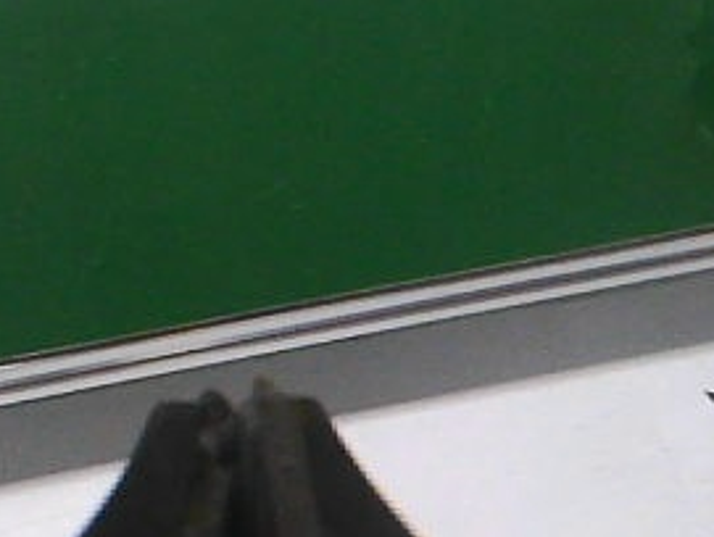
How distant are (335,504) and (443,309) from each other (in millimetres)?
285

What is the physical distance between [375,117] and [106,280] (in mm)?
102

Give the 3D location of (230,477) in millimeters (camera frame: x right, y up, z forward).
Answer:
(-11, -17, 108)

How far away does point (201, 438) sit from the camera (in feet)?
0.359

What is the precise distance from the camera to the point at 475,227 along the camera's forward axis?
1.259 feet

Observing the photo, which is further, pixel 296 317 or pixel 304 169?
pixel 304 169

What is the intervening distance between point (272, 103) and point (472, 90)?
64 millimetres

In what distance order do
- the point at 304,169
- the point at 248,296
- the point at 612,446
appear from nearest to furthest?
the point at 248,296
the point at 304,169
the point at 612,446

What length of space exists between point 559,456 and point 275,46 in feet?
0.526

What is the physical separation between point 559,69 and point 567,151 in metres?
0.034

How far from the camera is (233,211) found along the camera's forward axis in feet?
1.244

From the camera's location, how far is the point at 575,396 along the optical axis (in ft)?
1.433

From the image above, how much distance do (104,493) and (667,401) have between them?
18.5cm

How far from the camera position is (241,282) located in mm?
365

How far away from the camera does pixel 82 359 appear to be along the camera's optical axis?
13.77 inches

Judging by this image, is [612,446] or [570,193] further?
[612,446]

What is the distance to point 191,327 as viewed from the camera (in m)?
0.356

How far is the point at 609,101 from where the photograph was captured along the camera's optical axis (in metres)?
0.417

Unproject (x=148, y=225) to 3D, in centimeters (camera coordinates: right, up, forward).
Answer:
(-6.1, 1.3, 37.3)

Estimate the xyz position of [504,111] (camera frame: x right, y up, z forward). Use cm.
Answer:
(4.6, 4.9, 41.1)

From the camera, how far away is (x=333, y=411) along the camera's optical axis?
1.396 ft

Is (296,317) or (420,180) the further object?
(420,180)

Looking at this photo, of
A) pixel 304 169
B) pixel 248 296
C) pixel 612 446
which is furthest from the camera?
pixel 612 446
